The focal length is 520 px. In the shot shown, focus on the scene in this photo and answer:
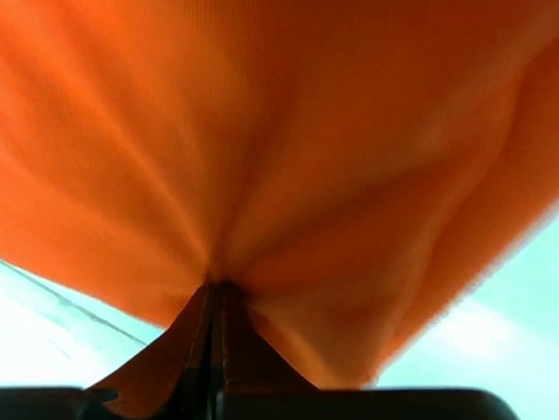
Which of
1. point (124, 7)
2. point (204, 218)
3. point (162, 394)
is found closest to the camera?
point (162, 394)

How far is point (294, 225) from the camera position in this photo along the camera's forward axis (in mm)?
111

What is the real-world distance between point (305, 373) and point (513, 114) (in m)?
0.087

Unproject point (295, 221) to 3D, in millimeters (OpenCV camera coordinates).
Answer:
(3, 2, 110)

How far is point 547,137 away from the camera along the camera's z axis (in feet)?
0.280

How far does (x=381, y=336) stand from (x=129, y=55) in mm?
84

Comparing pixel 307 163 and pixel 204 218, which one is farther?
pixel 204 218

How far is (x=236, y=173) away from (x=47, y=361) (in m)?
0.235

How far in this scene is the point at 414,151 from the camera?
9.1 centimetres

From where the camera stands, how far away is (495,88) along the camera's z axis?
0.081m

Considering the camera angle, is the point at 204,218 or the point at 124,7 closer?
the point at 124,7

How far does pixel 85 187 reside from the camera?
0.421ft

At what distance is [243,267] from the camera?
0.409ft

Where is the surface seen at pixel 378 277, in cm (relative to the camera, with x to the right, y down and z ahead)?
(2.1, 1.4, 11.0)

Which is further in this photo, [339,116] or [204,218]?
[204,218]

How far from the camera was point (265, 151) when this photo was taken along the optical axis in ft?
0.337

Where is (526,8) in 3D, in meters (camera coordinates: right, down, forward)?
(0.033, -0.027, 0.073)

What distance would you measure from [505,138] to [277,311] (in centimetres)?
6.6

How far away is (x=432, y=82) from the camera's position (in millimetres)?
82

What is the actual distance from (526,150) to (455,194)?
1.4cm

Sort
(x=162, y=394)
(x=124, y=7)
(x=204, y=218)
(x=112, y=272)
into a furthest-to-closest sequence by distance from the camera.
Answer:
1. (x=112, y=272)
2. (x=204, y=218)
3. (x=124, y=7)
4. (x=162, y=394)

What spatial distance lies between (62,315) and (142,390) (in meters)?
0.175

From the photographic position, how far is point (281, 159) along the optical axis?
0.102m
